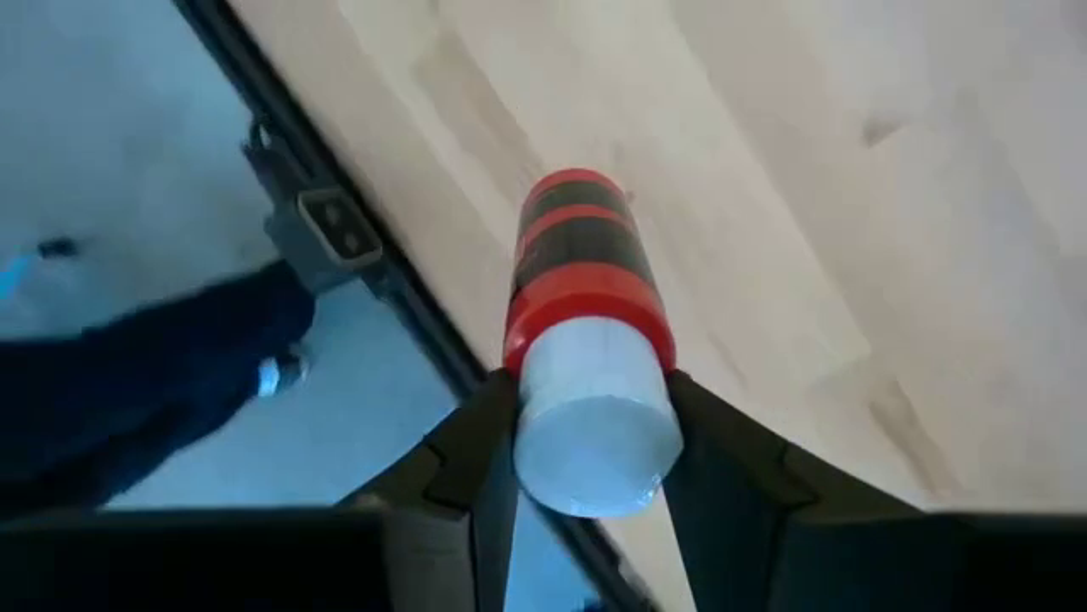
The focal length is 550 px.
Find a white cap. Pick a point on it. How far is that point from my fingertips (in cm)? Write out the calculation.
Where the fingertips would meet: pixel (594, 395), depth ≈ 10.9 cm
White cap: pixel (598, 444), depth ≈ 8.6 cm
Ahead = object depth - fingertip depth = 8.6 - 10.9 = -2.3 cm
Right of the fingertips ≈ -0.2 cm
Down from the fingertips ≈ 0.4 cm
Straight-line distance = √(ahead² + right² + down²) = √((-2.3)² + (-0.2)² + 0.4²) = 2.3 cm
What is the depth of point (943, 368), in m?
0.29
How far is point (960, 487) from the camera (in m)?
0.30
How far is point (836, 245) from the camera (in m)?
0.29
